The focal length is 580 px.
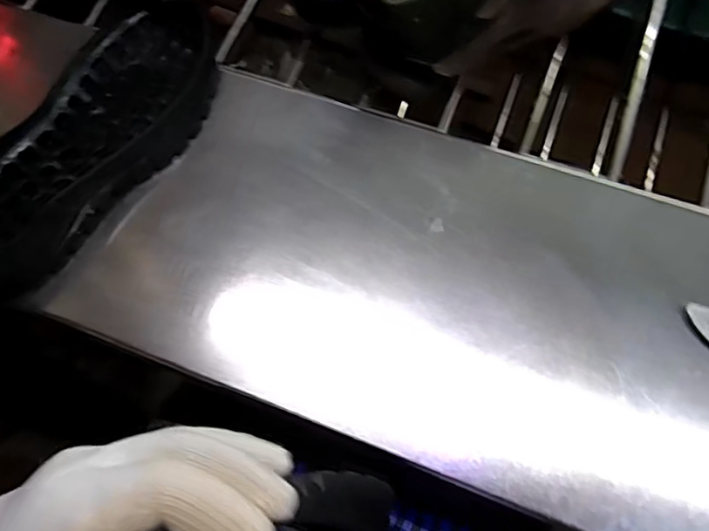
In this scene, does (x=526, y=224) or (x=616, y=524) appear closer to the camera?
(x=616, y=524)

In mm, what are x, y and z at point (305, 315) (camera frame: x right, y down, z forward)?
(-34, 34, 396)

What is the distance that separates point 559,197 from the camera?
1.363 ft

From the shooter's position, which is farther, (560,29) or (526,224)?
(560,29)

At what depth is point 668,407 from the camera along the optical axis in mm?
374

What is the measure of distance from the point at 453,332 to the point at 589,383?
0.295 feet

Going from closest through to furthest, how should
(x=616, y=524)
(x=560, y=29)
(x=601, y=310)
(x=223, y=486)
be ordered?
(x=223, y=486) → (x=616, y=524) → (x=601, y=310) → (x=560, y=29)

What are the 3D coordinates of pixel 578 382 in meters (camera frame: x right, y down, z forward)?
(0.143, 0.075, 0.383)

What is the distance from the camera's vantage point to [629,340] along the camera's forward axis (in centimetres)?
38.8

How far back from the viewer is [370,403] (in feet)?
1.254

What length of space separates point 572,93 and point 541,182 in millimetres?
482

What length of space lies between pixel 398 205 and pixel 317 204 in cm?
6.0

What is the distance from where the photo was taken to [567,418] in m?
0.373

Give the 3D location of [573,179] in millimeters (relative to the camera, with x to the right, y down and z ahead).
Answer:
(154, -62, 417)

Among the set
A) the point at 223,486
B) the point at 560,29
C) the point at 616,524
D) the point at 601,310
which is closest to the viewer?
the point at 223,486

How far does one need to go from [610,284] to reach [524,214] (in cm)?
7.4

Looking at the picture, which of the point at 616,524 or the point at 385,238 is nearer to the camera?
the point at 616,524

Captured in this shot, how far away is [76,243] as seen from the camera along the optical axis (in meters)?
0.415

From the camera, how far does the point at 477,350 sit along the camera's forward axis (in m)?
0.392

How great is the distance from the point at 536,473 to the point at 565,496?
21 millimetres

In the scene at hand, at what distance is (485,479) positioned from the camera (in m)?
0.365

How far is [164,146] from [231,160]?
55 mm

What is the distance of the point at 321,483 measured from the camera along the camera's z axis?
0.922 feet
